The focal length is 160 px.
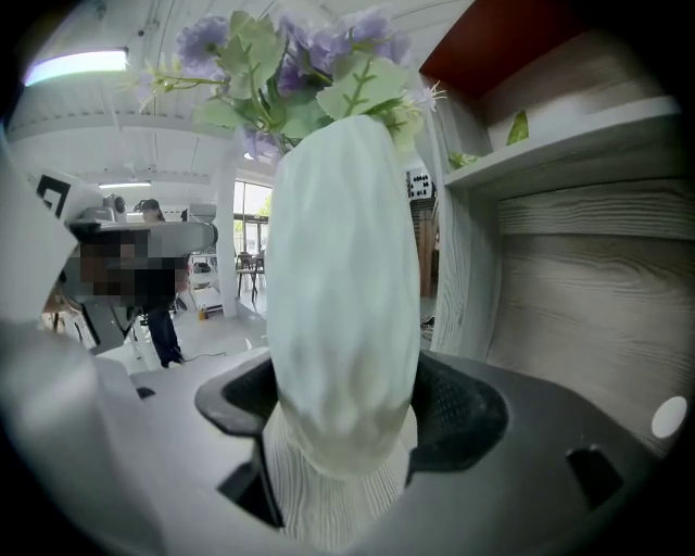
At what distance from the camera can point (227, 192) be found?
2.051 metres

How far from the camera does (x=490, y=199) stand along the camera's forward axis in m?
0.181

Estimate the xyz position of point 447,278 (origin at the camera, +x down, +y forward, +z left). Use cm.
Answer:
(0.5, 17.8, -11.9)

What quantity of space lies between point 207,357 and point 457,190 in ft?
6.644

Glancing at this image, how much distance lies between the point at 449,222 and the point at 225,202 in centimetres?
294.7

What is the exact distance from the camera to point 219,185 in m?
1.960

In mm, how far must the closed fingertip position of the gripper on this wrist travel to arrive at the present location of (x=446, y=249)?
162

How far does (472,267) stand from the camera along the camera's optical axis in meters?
0.185

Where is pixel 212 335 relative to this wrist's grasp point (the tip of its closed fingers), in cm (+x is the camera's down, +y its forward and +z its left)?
(69.9, 152.3, 168.5)

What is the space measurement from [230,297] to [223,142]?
2357 millimetres

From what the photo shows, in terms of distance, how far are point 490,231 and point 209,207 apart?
346.2 cm

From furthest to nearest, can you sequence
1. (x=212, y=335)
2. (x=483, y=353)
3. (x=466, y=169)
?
(x=212, y=335) > (x=483, y=353) > (x=466, y=169)

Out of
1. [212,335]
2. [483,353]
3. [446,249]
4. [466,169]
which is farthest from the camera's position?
[212,335]

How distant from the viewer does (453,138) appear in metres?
0.172

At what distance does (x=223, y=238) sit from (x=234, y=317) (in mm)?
1226

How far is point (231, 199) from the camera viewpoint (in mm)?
2107

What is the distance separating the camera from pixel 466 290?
0.186 meters

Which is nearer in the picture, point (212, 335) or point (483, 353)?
point (483, 353)

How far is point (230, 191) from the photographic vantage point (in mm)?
2076

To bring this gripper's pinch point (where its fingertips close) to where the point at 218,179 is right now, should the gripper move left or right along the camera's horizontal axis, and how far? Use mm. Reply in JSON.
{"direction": "left", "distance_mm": 1998}

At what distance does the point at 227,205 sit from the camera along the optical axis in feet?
6.831

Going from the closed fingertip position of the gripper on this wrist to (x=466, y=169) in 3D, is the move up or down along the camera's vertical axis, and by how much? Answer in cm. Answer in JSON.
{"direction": "up", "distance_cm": 16.0}

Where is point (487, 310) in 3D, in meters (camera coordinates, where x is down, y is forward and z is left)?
(0.053, 0.199, -0.207)

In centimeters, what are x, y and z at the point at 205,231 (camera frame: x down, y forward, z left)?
(-4.0, 12.2, 13.2)

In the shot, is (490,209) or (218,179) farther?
(218,179)

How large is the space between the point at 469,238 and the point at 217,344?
7.211 feet

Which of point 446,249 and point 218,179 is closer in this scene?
point 446,249
